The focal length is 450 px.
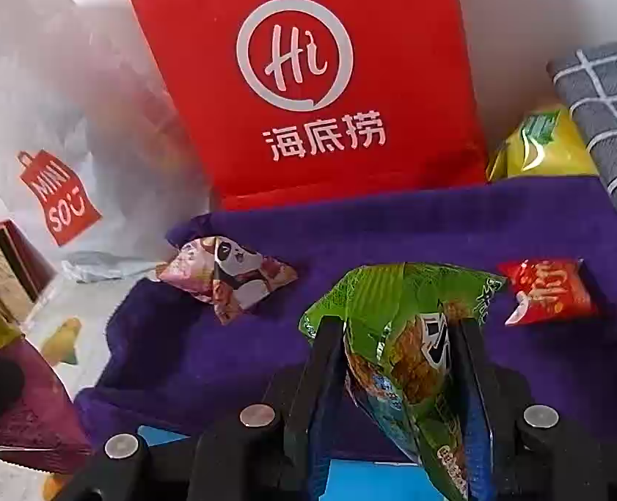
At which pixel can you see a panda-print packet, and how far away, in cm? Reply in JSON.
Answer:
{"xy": [229, 273], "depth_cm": 30.7}

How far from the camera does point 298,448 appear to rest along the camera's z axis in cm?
7.1

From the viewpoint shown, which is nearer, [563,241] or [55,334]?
[563,241]

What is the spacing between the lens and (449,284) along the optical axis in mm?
107

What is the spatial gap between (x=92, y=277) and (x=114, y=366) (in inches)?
8.43

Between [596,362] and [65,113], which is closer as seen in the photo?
[596,362]

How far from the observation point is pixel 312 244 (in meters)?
0.364

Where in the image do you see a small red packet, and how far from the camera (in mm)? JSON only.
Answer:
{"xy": [548, 292], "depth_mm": 222}

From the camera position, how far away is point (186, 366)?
315 mm

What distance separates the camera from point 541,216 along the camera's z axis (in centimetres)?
27.6

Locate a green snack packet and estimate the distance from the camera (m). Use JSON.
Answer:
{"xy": [412, 361], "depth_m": 0.092}

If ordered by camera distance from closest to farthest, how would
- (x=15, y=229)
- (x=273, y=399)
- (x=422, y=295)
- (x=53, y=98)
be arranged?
(x=273, y=399), (x=422, y=295), (x=53, y=98), (x=15, y=229)

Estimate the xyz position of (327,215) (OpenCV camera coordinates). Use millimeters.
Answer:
(15, -27, 354)

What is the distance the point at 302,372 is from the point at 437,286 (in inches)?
1.58

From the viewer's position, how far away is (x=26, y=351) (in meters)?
0.189

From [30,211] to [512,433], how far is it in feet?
1.640

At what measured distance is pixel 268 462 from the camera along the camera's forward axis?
0.072 metres

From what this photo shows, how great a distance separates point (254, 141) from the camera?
0.345 meters

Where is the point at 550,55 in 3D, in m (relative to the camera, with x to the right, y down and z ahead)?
(0.207, -0.171, 0.327)

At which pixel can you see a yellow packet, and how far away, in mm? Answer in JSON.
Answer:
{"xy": [544, 145], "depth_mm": 294}

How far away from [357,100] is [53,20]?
0.278 meters

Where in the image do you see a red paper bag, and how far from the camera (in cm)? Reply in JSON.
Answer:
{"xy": [302, 39], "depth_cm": 27.6}

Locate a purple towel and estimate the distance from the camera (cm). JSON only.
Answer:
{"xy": [390, 229], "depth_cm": 33.7}
